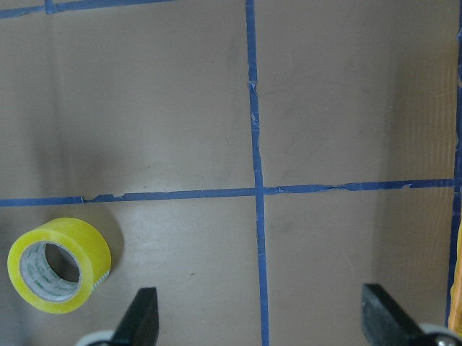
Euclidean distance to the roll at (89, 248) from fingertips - 31.4 cm
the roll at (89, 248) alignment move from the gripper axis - 18.8 cm left, 5.7 cm down
